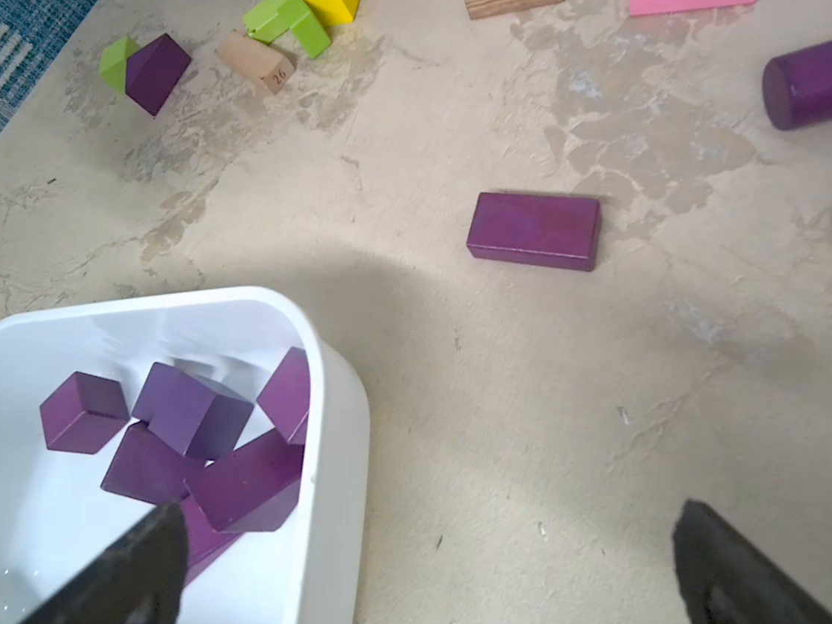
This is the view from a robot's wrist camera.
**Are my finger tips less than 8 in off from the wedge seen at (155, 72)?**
No.

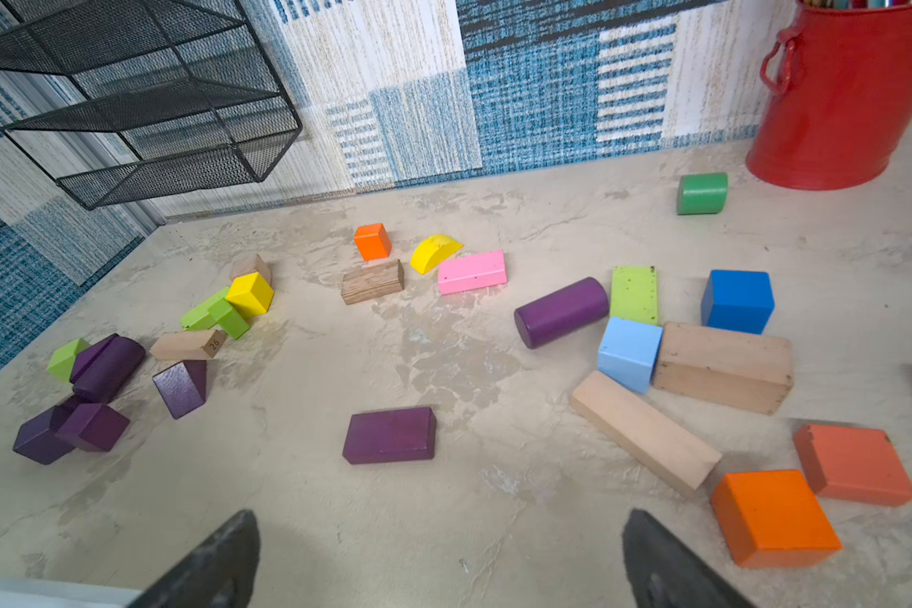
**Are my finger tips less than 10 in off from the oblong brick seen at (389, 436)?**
Yes.

